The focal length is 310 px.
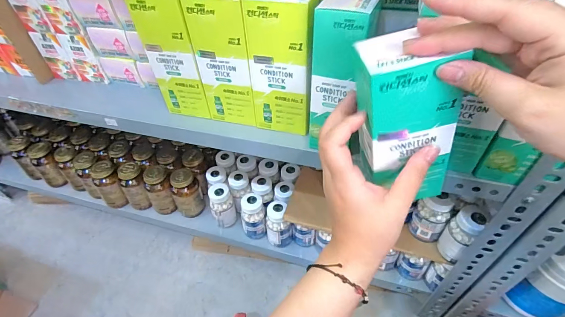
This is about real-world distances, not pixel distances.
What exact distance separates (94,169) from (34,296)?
387 mm

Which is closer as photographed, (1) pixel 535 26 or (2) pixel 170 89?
(1) pixel 535 26

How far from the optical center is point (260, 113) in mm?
417

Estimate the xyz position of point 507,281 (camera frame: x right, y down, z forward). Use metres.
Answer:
(0.328, 0.181, 0.465)

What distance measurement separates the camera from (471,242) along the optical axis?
1.448ft

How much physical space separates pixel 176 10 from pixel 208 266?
0.588m

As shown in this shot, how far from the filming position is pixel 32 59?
52.2 centimetres

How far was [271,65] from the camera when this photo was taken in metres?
0.361

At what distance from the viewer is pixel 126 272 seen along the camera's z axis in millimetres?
743

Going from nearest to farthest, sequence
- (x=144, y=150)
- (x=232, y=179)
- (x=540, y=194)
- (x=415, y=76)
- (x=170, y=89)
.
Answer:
1. (x=415, y=76)
2. (x=540, y=194)
3. (x=170, y=89)
4. (x=232, y=179)
5. (x=144, y=150)

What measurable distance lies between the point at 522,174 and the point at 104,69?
60.6 centimetres

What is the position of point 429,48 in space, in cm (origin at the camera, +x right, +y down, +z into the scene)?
(10.0, -7.6, 21.7)

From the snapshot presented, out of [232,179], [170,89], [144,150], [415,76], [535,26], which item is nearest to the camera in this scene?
[535,26]

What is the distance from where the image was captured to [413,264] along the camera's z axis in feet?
1.799

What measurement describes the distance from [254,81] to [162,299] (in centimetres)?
57.0

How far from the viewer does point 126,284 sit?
2.367 feet

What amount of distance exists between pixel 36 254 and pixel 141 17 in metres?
0.740

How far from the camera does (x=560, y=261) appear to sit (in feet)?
1.429

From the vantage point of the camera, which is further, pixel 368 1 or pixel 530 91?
pixel 368 1

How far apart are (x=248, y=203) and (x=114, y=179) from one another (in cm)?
32.2

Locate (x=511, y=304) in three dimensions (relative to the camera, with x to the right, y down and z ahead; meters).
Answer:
(0.384, 0.246, 0.534)

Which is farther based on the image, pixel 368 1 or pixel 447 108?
pixel 368 1

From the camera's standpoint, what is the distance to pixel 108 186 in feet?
2.254
